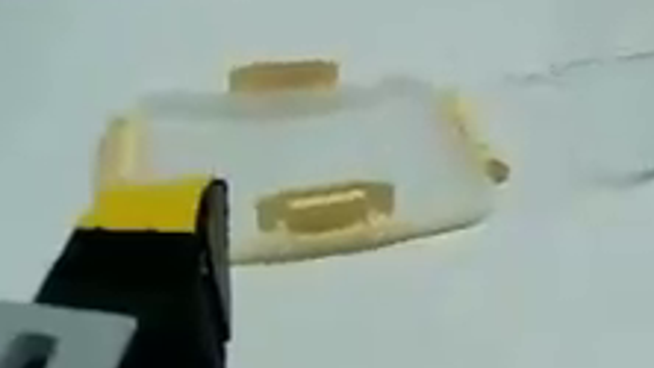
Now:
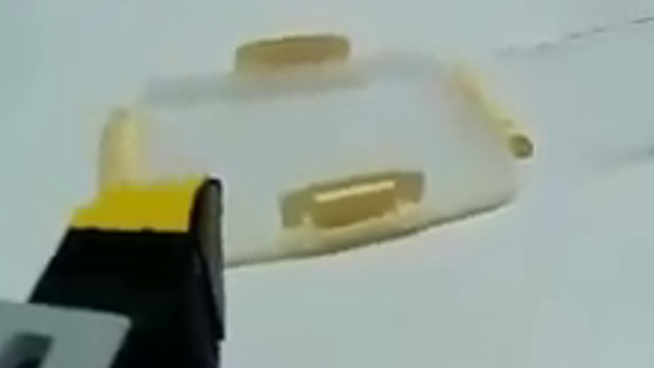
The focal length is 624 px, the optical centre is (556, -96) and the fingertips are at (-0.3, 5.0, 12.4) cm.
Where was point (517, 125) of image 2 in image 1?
[492, 150]
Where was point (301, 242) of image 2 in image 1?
[279, 246]
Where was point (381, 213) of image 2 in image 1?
[353, 222]
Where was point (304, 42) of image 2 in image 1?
[295, 67]
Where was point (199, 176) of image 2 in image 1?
[205, 177]
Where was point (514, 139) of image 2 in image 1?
[490, 163]
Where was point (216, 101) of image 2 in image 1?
[212, 118]
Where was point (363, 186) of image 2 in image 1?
[335, 195]
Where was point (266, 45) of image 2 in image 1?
[259, 69]
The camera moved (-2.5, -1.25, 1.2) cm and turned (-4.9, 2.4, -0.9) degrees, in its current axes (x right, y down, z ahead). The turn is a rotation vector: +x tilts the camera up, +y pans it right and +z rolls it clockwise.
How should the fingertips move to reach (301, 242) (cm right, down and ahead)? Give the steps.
In image 1: (279, 246)
Lens distortion: too large to triangulate
Estimated depth ≈ 20.6 cm
Right of the camera ≈ -10.1 cm
Down from the camera ≈ 13.4 cm
From the fingertips = (right, down, depth) - fingertips = (-10.1, 13.4, 20.6) - (-0.3, 5.0, 12.4) = (-9.8, 8.4, 8.2) cm
Between the fingers? no
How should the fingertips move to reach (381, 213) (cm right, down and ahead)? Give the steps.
In image 1: (353, 222)
Lens distortion: too large to triangulate
Estimated depth ≈ 22.0 cm
Right of the camera ≈ -7.0 cm
Down from the camera ≈ 12.3 cm
From the fingertips = (right, down, depth) - fingertips = (-7.0, 12.3, 22.0) - (-0.3, 5.0, 12.4) = (-6.7, 7.3, 9.6) cm
Between the fingers? no
